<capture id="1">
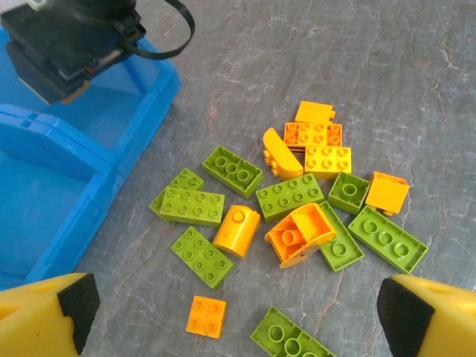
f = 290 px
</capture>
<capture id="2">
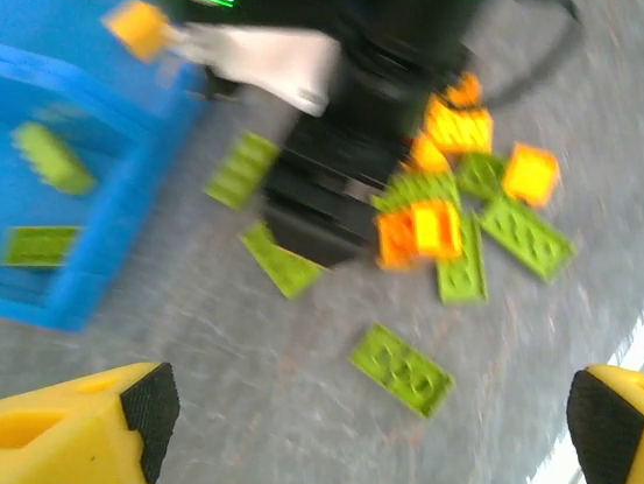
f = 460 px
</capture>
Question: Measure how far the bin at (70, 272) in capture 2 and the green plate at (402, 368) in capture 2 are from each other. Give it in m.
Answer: About 0.235 meters.

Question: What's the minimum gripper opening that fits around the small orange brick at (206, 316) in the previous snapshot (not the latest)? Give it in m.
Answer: About 0.034 meters.

